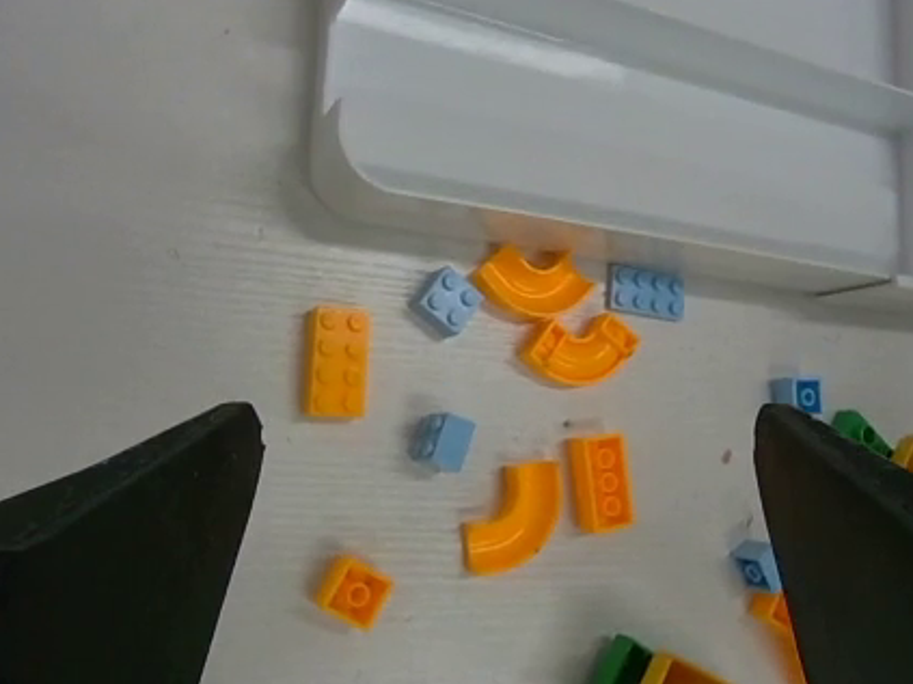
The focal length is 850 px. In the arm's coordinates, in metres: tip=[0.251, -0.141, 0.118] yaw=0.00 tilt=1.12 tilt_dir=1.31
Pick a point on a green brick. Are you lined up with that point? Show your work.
Green brick: at (620, 667)
Going straight down, the gripper lands at: (348, 442)
Offset right in the image: about 0.088 m
Offset up in the image: about -0.072 m
Image right, in the arm's axes = (cos(yaw), sin(yaw)) = (cos(0.00), sin(0.00)) = (1.000, 0.000)
Image up, in the arm's axes = (-sin(yaw), cos(yaw)) = (0.000, 1.000)
Move = offset right * image right + offset up * image up = 0.088 * (1.000, 0.000) + (-0.072) * (0.000, 1.000) = (0.088, -0.072) m
Target = tip + move = (0.251, -0.141) + (0.088, -0.072) = (0.339, -0.213) m
Distance to move = sqrt(0.088^2 + (-0.072)^2) = 0.114 m
Lined up (within 0.02 m)? 0.114 >= 0.02, so no
